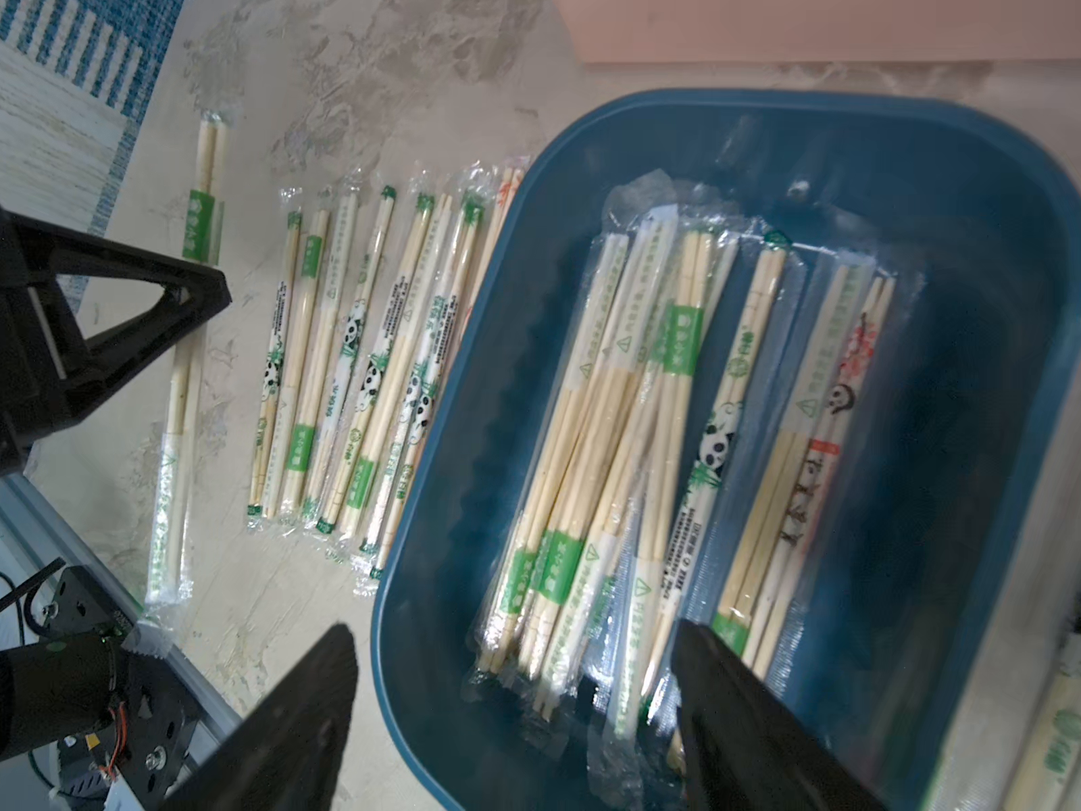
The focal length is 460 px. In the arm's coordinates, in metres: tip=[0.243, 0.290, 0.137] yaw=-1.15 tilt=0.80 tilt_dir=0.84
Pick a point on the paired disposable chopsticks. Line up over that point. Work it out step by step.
Paired disposable chopsticks: at (642, 352)
Spot straight below the gripper: (617, 595)
Gap right in the picture ≈ 0.017 m
Gap up in the picture ≈ 0.097 m
Picture right, in the arm's axes = (cos(yaw), sin(yaw)) = (cos(-1.15), sin(-1.15)) = (0.408, -0.913)
Picture up, in the arm's axes = (-sin(yaw), cos(yaw)) = (0.913, 0.408)
Move = gap right × picture right + gap up × picture up = 0.017 × (0.408, -0.913) + 0.097 × (0.913, 0.408) = (0.095, 0.024) m
New position = tip + move = (0.243, 0.290) + (0.095, 0.024) = (0.338, 0.314) m
Distance to move = √(0.095² + 0.024²) = 0.098 m
Lined up already (within 0.02 m)? 0.098 ≥ 0.02, so no
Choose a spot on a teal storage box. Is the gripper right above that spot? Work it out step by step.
Teal storage box: at (1000, 352)
Spot straight below the gripper: (617, 595)
Gap right in the picture ≈ 0.116 m
Gap up in the picture ≈ 0.070 m
Picture right, in the arm's axes = (cos(yaw), sin(yaw)) = (cos(-1.15), sin(-1.15)) = (0.408, -0.913)
Picture up, in the arm's axes = (-sin(yaw), cos(yaw)) = (0.913, 0.408)
Move = gap right × picture right + gap up × picture up = 0.116 × (0.408, -0.913) + 0.070 × (0.913, 0.408) = (0.111, -0.077) m
New position = tip + move = (0.243, 0.290) + (0.111, -0.077) = (0.354, 0.213) m
Distance to move = √(0.111² + (-0.077)²) = 0.135 m
Lined up (within 0.02 m)? 0.135 ≥ 0.02, so no
